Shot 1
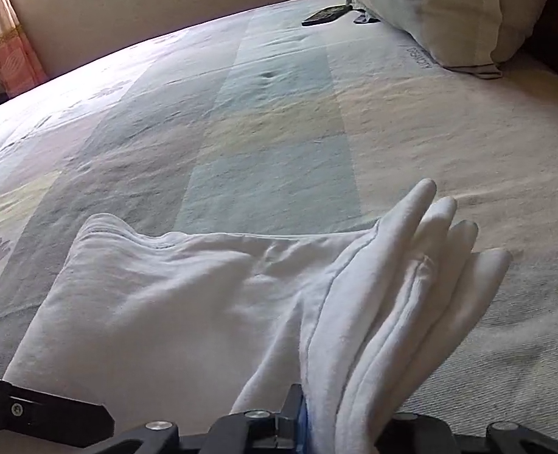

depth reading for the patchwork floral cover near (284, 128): 20.7 inches
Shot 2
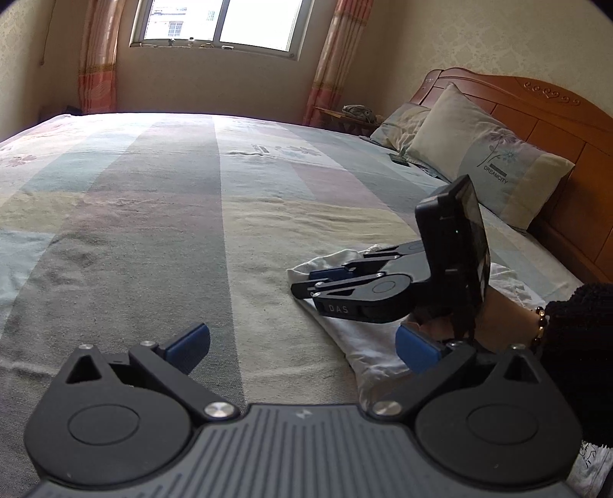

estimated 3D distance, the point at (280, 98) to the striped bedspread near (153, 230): 87.9 inches
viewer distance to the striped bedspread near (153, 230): 13.1 inches
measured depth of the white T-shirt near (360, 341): 10.2 inches
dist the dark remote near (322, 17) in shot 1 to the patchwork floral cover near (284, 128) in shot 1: 24.8 inches
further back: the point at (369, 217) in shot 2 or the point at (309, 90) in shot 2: the point at (309, 90) in shot 2
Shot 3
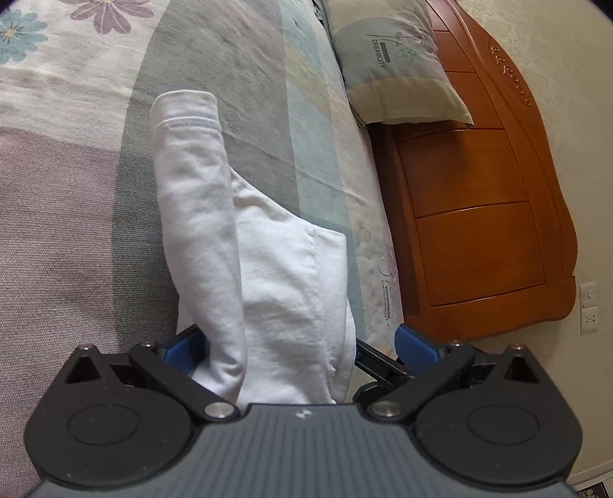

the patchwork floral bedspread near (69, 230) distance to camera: 4.9 inches
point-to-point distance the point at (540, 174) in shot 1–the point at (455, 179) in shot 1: 3.0 inches
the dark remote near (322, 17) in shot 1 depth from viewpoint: 39.7 inches
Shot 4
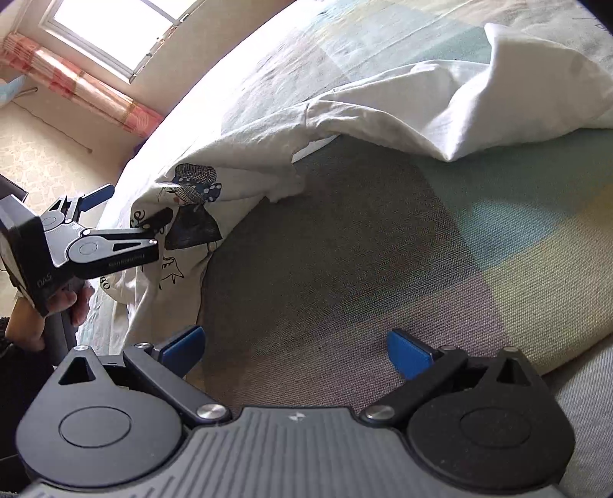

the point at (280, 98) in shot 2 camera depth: 84.1 inches
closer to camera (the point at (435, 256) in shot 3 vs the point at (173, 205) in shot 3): the point at (173, 205) in shot 3
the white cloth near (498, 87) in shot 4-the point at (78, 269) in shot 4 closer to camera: the white cloth near (498, 87) in shot 4
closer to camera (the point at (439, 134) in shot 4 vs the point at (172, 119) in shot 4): the point at (439, 134) in shot 4
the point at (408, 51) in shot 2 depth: 65.8 inches
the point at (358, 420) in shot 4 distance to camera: 2.1 inches
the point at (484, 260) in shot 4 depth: 5.1 inches
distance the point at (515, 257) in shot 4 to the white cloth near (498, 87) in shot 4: 4.0 inches
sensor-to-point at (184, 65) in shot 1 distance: 36.8 inches
